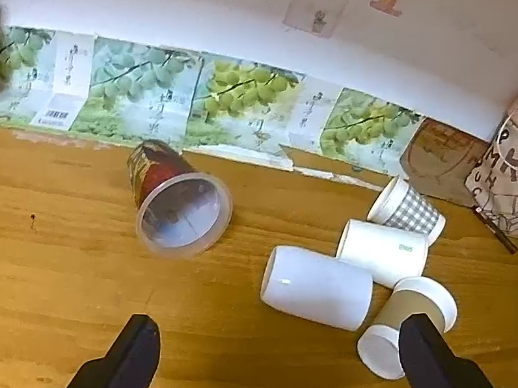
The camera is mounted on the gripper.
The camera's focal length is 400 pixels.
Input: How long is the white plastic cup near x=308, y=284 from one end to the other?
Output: Looks like 3.7 inches.
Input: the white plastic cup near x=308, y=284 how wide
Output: Approximately 2.2 inches.
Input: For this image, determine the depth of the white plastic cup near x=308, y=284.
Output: I'd estimate 13.0 inches.
